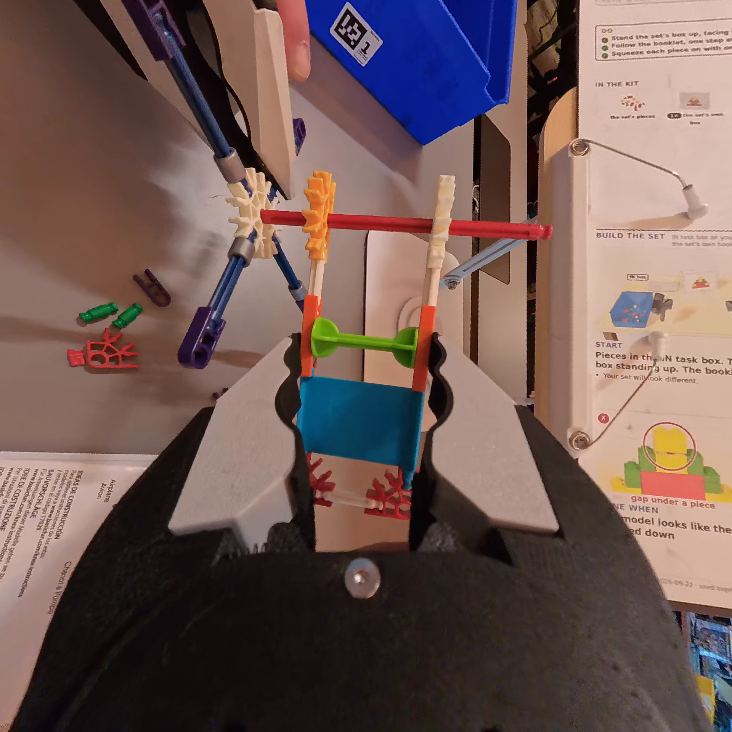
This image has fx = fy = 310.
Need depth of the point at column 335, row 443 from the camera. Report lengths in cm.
I'd say 15cm.

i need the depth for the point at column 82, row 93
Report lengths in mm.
That's 181mm.

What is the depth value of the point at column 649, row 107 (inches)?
Somewhere near 9in.

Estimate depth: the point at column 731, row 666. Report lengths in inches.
Looks like 117in.

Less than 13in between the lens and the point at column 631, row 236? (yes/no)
Yes.

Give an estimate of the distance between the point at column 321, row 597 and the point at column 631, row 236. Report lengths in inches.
Looks like 11in.

